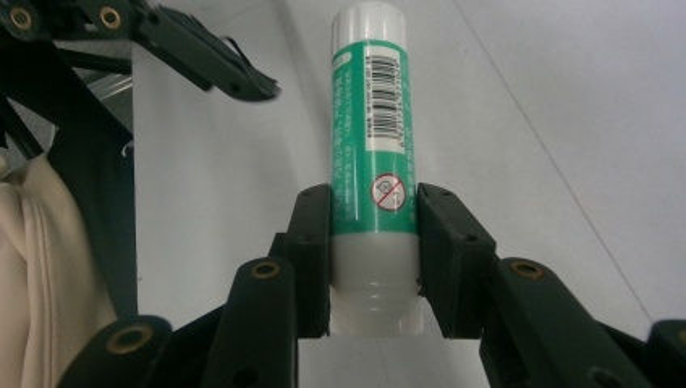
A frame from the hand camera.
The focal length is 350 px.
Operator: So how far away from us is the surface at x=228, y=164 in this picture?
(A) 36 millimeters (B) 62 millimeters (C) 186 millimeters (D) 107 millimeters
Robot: C
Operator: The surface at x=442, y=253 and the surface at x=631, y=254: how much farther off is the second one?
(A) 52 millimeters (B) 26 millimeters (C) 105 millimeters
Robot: A
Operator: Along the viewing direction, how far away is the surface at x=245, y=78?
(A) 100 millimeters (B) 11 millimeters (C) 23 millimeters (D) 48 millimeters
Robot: A
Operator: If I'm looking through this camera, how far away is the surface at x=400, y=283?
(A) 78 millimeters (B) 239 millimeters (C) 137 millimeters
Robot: A
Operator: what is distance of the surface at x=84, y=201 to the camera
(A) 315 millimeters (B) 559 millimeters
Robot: A
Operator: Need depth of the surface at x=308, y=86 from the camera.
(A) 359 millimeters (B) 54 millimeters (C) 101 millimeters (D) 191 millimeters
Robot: D
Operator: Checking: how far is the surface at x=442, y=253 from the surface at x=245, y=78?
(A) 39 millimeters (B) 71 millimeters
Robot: B
